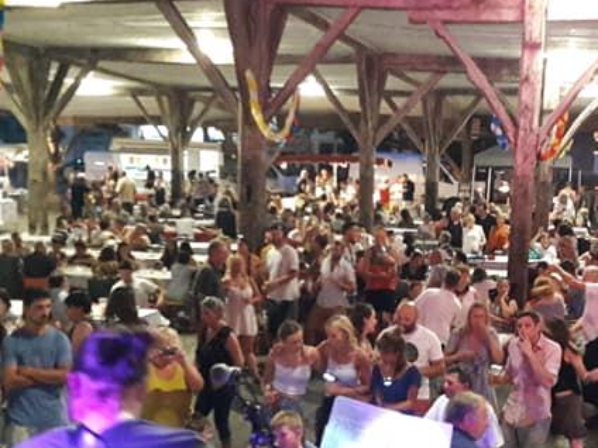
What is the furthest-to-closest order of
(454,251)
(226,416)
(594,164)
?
(594,164) > (454,251) > (226,416)

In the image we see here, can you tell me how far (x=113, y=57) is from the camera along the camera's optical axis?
16.8 m

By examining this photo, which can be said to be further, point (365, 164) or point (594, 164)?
point (594, 164)

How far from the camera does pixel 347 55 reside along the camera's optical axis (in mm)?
16429

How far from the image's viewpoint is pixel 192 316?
10374 millimetres

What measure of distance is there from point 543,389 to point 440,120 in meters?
17.9

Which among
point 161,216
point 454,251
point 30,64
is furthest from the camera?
point 161,216

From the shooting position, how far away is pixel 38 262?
10.3m

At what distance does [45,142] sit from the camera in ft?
58.5

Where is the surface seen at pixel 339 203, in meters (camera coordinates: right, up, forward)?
(1.15, 0.55, 25.96)

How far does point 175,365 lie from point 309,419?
2.84m

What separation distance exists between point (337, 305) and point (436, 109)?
44.8 feet

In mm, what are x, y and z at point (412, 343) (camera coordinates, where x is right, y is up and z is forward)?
(800, -839, 6406)

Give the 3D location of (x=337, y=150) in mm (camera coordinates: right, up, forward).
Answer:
(1606, 2926, 37531)

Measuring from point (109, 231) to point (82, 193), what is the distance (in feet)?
23.4

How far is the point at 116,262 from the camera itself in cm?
1198

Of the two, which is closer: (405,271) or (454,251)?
(405,271)

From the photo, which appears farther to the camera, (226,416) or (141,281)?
(141,281)

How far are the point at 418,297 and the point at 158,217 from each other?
1496 cm

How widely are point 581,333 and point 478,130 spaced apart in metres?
23.8

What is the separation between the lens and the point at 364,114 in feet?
54.6

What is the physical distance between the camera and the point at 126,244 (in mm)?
13299

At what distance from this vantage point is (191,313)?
10.5m
